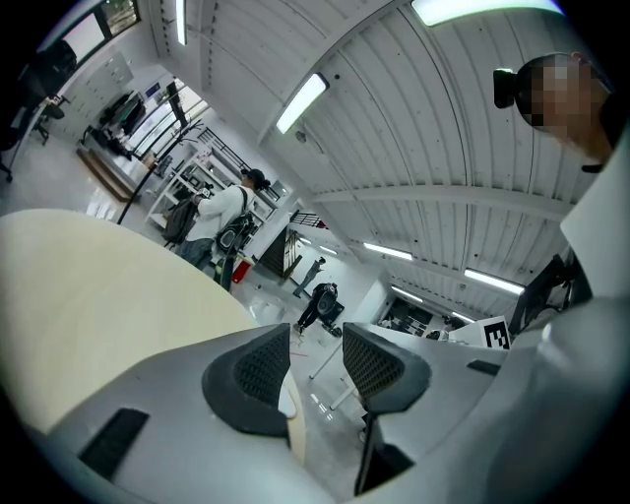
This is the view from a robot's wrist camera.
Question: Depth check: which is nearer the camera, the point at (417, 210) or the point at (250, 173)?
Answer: the point at (250, 173)

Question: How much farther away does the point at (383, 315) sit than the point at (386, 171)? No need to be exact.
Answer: approximately 2.9 m

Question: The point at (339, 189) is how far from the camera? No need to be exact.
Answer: approximately 3.2 m

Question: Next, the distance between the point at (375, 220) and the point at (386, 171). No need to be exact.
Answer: approximately 1.5 m

